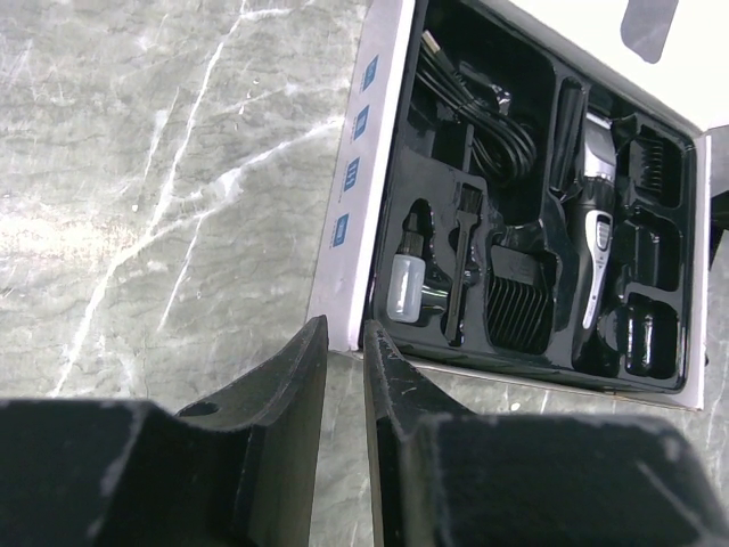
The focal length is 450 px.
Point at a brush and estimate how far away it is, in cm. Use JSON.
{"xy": [467, 215], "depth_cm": 23.3}
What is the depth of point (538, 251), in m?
0.261
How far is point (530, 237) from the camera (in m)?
0.261
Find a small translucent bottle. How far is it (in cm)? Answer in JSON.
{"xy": [408, 267], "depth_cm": 21.3}
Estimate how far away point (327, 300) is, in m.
0.219
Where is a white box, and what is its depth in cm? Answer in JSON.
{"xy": [681, 88], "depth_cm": 31.5}
